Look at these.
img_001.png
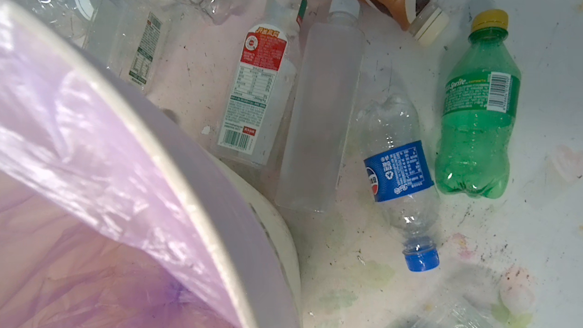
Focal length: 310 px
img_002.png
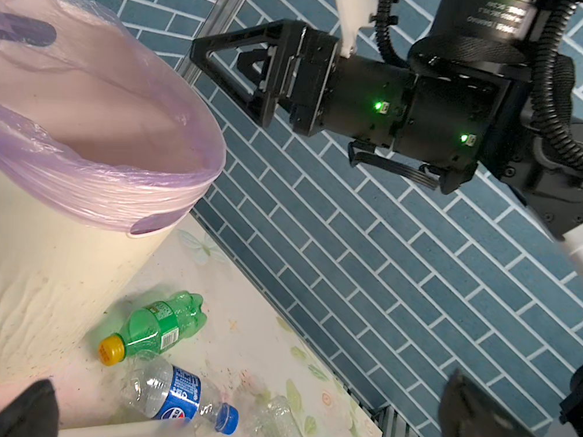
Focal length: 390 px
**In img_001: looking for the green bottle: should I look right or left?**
Right.

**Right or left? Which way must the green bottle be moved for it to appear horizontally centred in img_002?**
Right.

